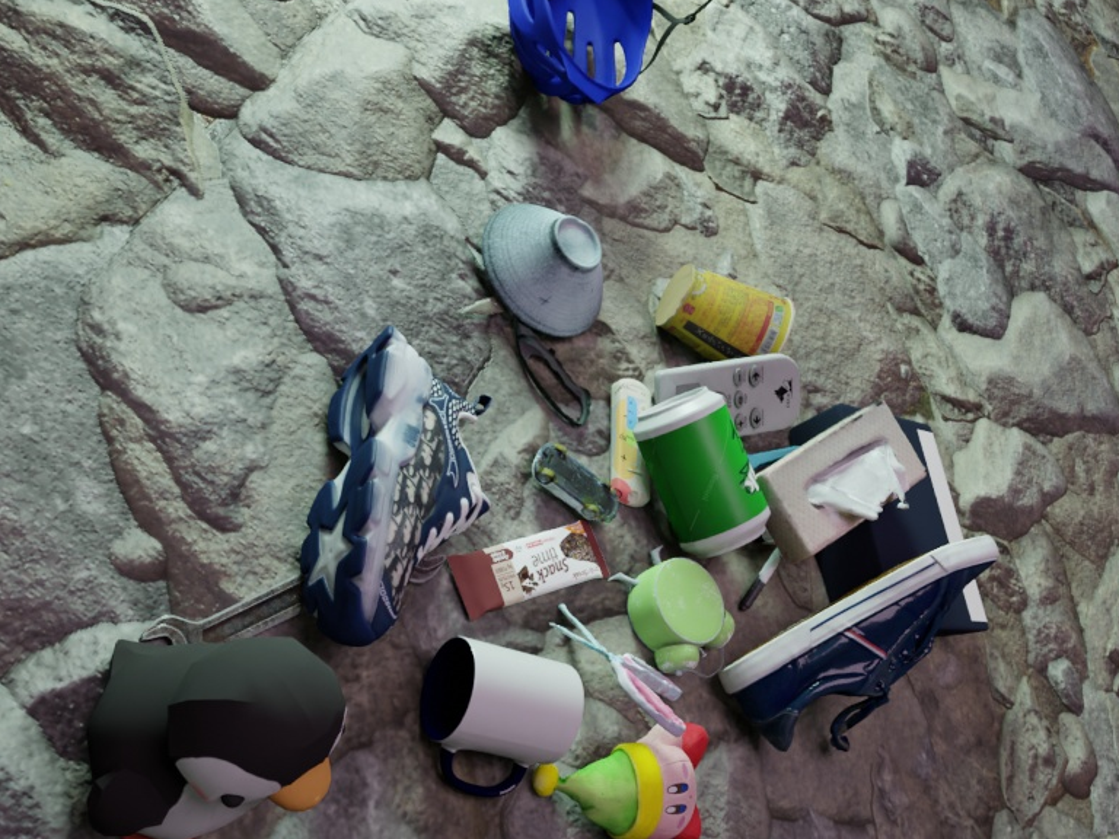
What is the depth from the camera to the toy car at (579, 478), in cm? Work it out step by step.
Edge pixels: (536, 452), (613, 520)
True span across the view ≈ 8.9 cm
Span in the image = √((613 - 536)² + (520 - 452)²) = 103 px
Focal length ≈ 1340 px
Distance from the camera = focal length × true span / span in the image = 1340 × 8.9 / 103 = 115.8 cm
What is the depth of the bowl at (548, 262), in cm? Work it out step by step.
Edge pixels: (541, 205), (541, 333)
True span across the view ≈ 11.7 cm
Span in the image = 333 - 205 = 128 px
Distance from the camera = focal length × true span / span in the image = 1340 × 11.7 / 128 = 122.5 cm
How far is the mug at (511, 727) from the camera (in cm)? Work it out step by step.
Edge pixels: (419, 714), (583, 714)
True span across the view ≈ 12.3 cm
Span in the image = 583 - 419 = 164 px
Distance from the camera = focal length × true span / span in the image = 1340 × 12.3 / 164 = 100.5 cm
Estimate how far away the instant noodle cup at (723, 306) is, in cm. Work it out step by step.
Edge pixels: (660, 297), (786, 342)
True span across the view ≈ 13.3 cm
Span in the image = √((786 - 660)² + (342 - 297)²) = 134 px
Distance from the camera = focal length × true span / span in the image = 1340 × 13.3 / 134 = 133.0 cm
